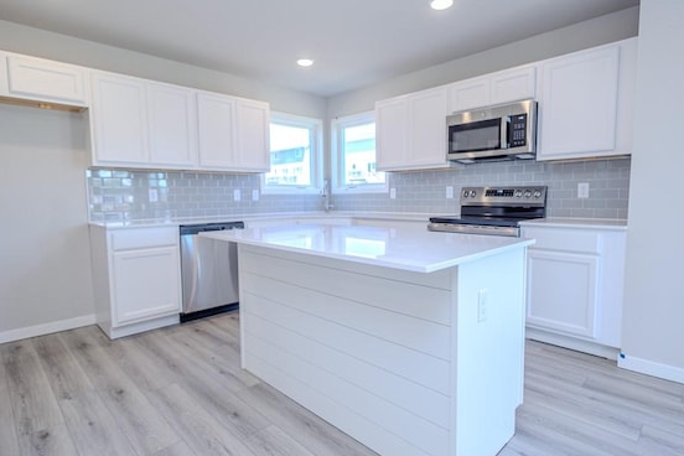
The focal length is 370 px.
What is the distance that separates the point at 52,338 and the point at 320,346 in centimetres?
249

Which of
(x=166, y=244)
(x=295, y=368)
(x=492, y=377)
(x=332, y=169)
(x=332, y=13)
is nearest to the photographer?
(x=492, y=377)

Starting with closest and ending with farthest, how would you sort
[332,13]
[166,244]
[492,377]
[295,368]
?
[492,377]
[295,368]
[332,13]
[166,244]

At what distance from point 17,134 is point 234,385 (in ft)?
8.49

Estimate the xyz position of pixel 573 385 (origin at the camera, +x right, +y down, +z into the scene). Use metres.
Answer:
(1.34, 0.92, 2.16)

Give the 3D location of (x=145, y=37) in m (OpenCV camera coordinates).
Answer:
(-1.62, -1.57, 3.08)

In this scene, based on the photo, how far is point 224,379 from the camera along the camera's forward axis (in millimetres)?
2300

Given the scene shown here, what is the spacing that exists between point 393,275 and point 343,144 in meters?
3.69

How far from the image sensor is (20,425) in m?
1.88

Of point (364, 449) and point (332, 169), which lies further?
point (332, 169)

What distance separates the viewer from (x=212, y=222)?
133 inches

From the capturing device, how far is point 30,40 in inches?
114

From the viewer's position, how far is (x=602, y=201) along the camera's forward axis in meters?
2.83

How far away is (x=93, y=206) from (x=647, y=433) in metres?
4.05

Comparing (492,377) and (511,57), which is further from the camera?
(511,57)

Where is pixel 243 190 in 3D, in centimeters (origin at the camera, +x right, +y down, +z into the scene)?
(-112, -43, 425)

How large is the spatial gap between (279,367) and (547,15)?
3114 millimetres

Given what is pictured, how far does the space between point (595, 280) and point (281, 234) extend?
2079 mm

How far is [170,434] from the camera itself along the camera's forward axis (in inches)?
70.2

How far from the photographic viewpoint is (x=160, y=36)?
10.0 ft

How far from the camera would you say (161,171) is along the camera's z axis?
361 cm

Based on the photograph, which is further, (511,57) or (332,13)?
(511,57)

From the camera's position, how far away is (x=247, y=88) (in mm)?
4209
